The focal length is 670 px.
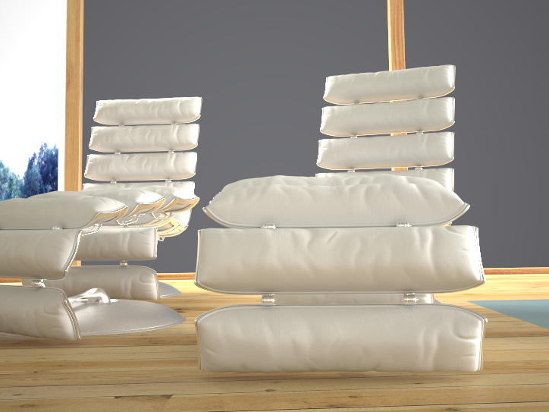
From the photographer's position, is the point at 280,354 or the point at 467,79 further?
the point at 467,79

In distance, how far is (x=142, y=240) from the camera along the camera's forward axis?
261 cm

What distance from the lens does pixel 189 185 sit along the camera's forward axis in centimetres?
326

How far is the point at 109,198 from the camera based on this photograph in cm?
192

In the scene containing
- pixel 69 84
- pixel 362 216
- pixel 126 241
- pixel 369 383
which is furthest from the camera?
pixel 69 84

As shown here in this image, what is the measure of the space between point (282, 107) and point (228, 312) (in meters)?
2.66

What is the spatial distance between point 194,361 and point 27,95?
2841cm

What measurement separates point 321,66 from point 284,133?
45 cm

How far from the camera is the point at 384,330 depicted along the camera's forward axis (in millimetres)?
1304

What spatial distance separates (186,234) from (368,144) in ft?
4.76

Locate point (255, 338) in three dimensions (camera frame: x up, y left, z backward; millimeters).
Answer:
(-255, 36, -1309)

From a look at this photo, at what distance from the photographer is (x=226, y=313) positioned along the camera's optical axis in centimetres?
135

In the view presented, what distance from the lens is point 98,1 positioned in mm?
3839

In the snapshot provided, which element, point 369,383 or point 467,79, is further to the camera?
point 467,79

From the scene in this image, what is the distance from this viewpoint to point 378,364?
51.7 inches

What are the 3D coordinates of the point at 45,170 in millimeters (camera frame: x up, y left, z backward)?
(1546, 9920, -29015)

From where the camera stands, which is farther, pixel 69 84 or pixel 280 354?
pixel 69 84

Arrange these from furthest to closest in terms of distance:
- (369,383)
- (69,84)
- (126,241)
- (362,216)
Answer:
(69,84), (126,241), (362,216), (369,383)

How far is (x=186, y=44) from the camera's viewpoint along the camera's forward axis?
3863 mm

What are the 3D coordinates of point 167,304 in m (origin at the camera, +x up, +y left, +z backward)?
(-0.38, 0.42, -2.64)

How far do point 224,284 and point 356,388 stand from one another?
32 cm

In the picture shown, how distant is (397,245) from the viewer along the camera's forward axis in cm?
131

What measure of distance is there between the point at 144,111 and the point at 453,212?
2.32 meters
